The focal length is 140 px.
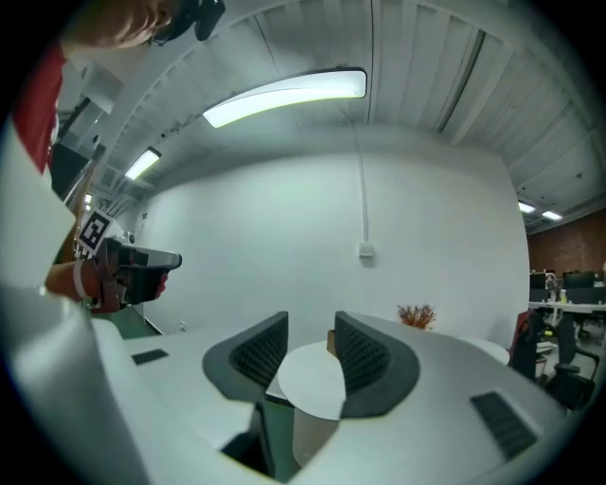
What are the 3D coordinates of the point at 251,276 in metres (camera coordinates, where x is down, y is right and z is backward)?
(0.278, -0.452, -1.082)

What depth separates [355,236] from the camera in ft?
3.22

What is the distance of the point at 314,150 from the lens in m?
1.21

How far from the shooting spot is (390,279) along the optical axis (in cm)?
87.2

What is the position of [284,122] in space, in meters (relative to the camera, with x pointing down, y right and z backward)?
(-1.266, -0.248, -1.251)

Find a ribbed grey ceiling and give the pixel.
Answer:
(426, 57)

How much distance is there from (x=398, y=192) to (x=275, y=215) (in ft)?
3.29

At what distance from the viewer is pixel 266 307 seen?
1.00m

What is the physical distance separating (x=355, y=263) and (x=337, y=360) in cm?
59.7

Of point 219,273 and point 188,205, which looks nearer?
point 219,273

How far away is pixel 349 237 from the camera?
3.244 ft

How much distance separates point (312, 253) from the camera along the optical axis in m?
1.02

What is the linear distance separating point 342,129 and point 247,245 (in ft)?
4.75

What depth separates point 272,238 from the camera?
110.8cm

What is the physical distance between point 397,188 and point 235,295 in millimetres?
1581

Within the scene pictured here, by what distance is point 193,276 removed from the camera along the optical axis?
1.22 meters

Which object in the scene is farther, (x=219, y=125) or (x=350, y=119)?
(x=350, y=119)

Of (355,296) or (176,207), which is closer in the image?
(355,296)
